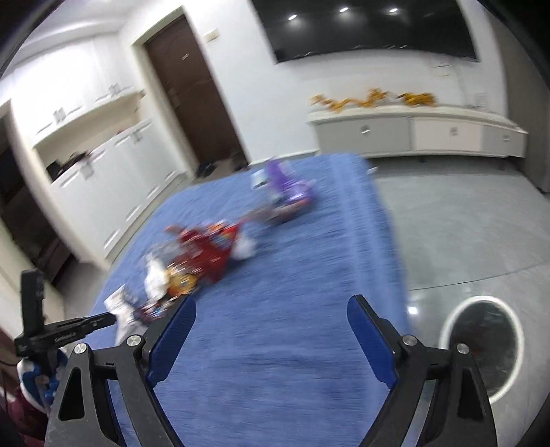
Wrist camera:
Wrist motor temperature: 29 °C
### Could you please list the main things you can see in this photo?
Table, colourful packets, cabinets, door, screen, bin, gripper

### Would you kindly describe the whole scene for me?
A gripper is held over a table with a blue covering, on which several colourful items are gathered towards the far and left sides. Behind it is a room with pale walls, white cabinets, a brown door and a large dark wall-mounted screen. Another black gripper or arm is visible at the left edge, and a round bin stands on the grey floor to the right.

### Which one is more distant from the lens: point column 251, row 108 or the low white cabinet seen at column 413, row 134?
point column 251, row 108

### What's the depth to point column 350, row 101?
106.9 cm

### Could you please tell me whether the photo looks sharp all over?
No, the items on the table and the background look rather soft and blurry.

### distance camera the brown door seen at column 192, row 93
179.4 cm

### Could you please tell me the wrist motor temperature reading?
The wrist motor temperature reading is 29 °C.

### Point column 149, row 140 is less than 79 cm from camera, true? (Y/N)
N

